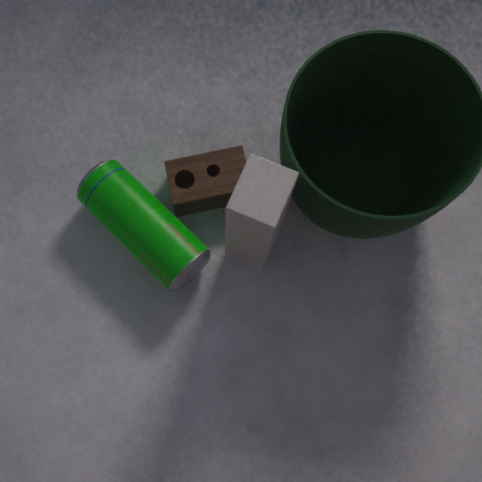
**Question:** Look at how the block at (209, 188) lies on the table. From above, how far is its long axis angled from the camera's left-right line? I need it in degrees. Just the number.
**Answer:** 13

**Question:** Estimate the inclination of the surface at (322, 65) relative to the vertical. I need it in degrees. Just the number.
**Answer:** 2

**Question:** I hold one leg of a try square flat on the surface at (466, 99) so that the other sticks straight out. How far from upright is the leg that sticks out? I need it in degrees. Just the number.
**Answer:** 89

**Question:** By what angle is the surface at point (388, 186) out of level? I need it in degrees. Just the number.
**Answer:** 0

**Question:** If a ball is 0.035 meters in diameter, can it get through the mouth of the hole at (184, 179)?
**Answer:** no

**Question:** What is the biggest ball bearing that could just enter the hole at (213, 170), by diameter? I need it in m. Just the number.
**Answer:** 0.013

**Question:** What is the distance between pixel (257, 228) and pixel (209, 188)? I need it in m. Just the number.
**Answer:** 0.118

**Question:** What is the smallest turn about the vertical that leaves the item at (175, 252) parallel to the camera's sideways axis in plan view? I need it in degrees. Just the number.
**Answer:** 44

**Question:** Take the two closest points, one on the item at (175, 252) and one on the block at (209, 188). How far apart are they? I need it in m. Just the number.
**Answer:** 0.005

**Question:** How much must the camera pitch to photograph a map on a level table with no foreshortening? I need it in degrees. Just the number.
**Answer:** 14

